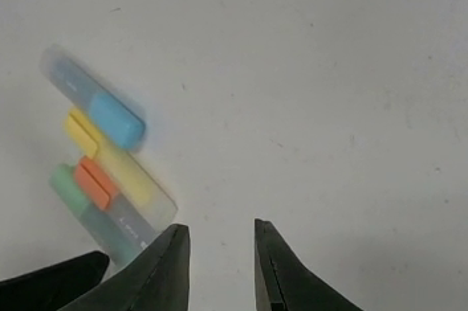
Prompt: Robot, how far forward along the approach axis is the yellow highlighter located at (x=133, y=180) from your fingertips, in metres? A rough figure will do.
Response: Roughly 0.14 m.

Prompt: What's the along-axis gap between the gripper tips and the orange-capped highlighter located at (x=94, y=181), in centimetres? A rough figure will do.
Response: Approx. 15 cm.

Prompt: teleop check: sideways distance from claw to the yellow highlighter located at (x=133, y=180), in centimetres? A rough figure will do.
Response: Estimate: 7 cm to the left.

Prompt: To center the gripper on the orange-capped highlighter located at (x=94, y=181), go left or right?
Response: Going by the photo, left.

